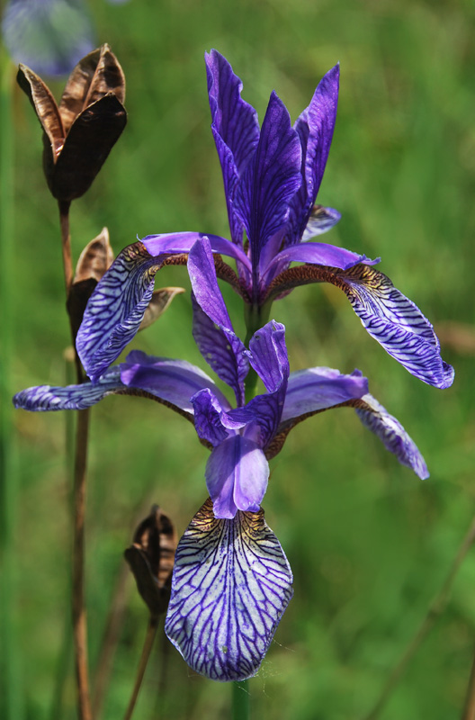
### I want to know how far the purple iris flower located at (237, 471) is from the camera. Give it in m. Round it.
approximately 0.25 m

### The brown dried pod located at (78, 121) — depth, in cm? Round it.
approximately 26 cm

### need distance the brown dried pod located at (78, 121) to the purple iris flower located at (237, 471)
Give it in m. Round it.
approximately 0.08 m

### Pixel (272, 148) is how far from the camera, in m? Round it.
approximately 0.26 m

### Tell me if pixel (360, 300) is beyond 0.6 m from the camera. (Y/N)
N

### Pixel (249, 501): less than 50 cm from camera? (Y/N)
Y

